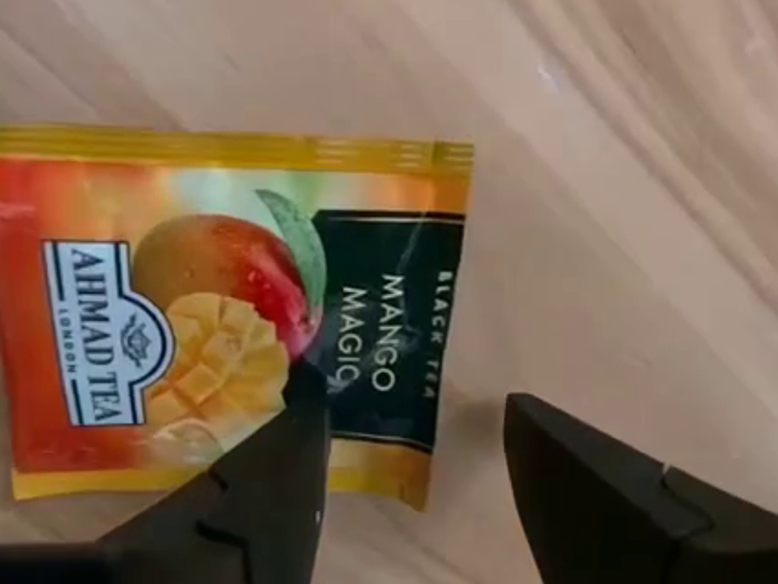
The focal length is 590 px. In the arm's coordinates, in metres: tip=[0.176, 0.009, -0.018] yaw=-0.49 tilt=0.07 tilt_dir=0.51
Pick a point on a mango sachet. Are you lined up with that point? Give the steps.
Mango sachet: pixel (203, 312)
Spot straight below the gripper: (427, 415)
Offset right in the picture ≈ -0.038 m
Offset up in the picture ≈ 0.022 m
Picture right, in the arm's axes = (cos(yaw), sin(yaw)) = (cos(-0.49), sin(-0.49)) = (0.882, -0.471)
Picture up, in the arm's axes = (-sin(yaw), cos(yaw)) = (0.471, 0.882)
Move = offset right · picture right + offset up · picture up = -0.038 · (0.882, -0.471) + 0.022 · (0.471, 0.882) = (-0.023, 0.037) m
Goal = tip + move = (0.176, 0.009) + (-0.023, 0.037) = (0.153, 0.046) m
Length of the move = √((-0.023)² + 0.037²) = 0.044 m
Lined up (within 0.02 m)? 0.044 ≥ 0.02, so no
